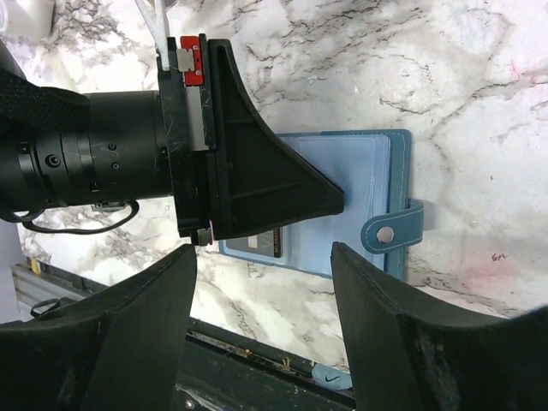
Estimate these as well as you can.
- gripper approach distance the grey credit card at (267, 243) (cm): 6.6
